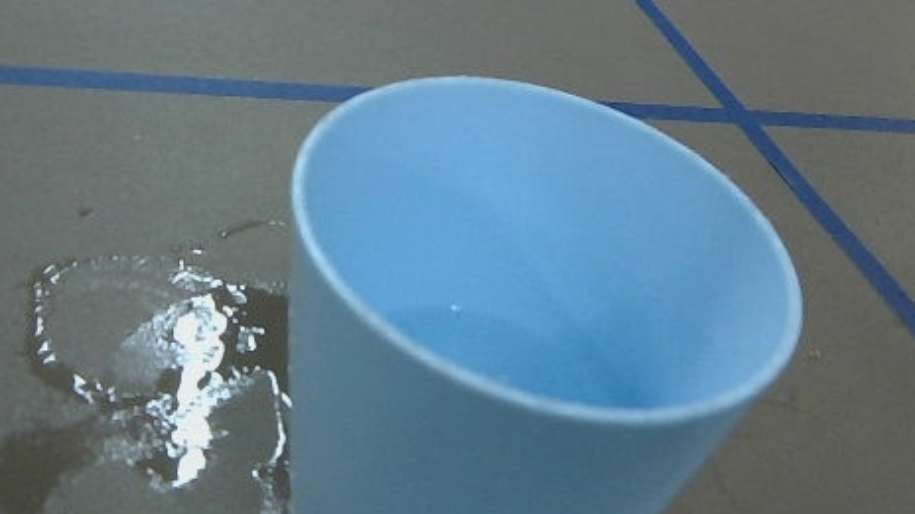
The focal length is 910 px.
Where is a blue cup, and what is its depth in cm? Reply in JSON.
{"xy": [543, 302], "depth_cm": 18.3}
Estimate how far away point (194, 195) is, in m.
0.25
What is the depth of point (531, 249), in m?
0.18
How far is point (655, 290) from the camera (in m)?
0.16
